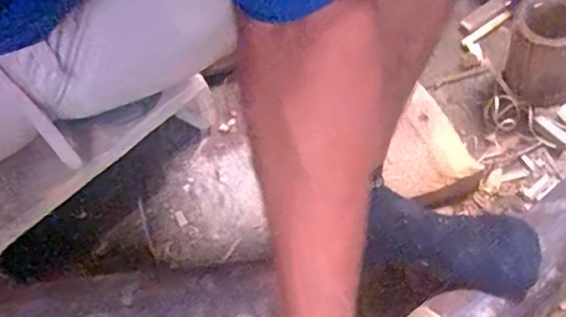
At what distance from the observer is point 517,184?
0.601 metres

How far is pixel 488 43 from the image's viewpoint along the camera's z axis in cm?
74.2

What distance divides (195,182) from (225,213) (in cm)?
5.4

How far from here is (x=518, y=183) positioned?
602 millimetres

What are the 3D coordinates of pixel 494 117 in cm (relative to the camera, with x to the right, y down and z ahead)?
(25.3, -5.0, 63.5)

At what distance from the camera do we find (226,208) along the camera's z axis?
2.066 ft

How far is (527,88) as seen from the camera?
0.657 metres

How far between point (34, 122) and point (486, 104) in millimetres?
466

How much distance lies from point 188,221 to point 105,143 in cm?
12.0

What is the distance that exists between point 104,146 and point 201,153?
0.132 m

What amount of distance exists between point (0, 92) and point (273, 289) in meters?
0.252

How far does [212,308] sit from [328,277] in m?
0.213

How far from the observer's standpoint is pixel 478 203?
59.1 cm

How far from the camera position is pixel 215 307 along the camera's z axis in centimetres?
49.2

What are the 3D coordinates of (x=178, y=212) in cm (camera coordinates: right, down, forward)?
(-10.9, 6.1, 63.2)

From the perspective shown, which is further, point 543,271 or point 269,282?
point 269,282

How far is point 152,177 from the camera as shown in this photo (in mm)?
657

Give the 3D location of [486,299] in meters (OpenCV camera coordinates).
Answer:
(0.167, 0.117, 0.427)

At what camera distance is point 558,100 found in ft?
2.096
